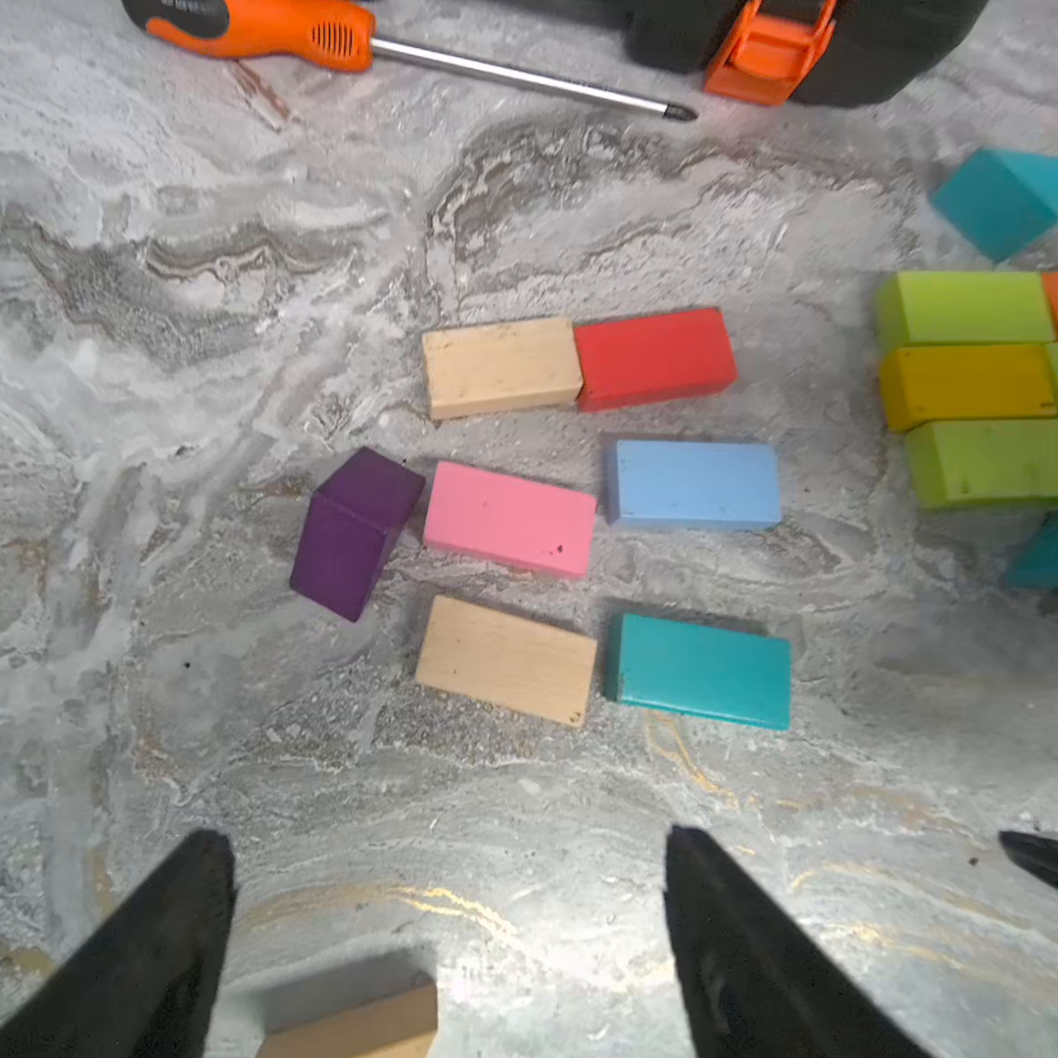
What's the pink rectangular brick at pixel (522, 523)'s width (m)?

0.030 m

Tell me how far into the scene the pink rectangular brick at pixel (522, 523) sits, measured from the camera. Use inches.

8.8 in

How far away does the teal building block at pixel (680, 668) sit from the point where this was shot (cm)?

21.2 cm

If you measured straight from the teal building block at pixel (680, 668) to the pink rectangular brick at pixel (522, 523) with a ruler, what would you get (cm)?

7.2 cm

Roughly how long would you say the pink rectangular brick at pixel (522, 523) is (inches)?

2.4 in

